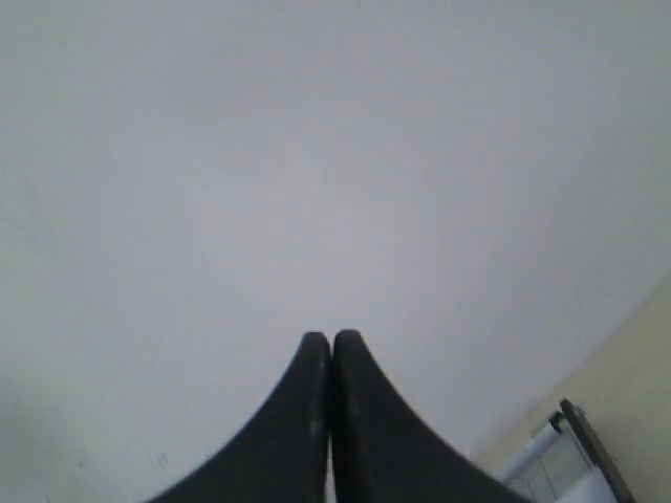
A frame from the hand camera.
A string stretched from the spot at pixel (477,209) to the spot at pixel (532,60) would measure 18.0 cm.
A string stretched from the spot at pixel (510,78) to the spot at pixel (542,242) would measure 19.9 cm.
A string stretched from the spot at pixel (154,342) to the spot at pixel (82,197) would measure 22.3 cm.
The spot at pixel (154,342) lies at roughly 73.0 cm from the camera.
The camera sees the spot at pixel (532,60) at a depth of 59.6 cm.
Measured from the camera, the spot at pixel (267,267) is 68.9 cm away.
